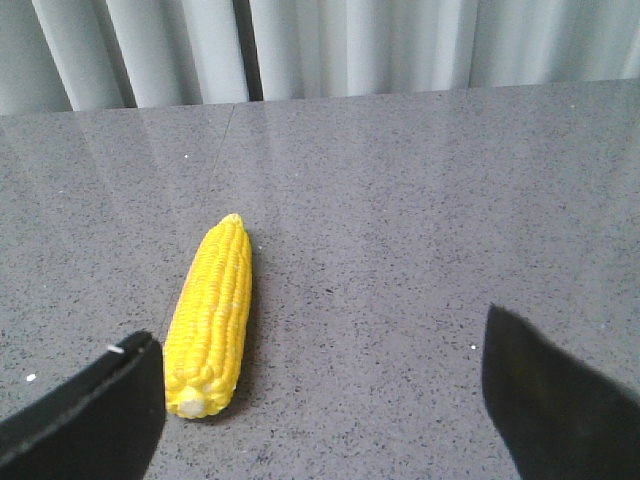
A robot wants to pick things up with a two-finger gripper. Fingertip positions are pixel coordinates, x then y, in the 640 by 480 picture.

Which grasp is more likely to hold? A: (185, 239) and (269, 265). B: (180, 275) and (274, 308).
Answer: B

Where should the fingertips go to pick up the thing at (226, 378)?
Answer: [[160, 308], [281, 293]]

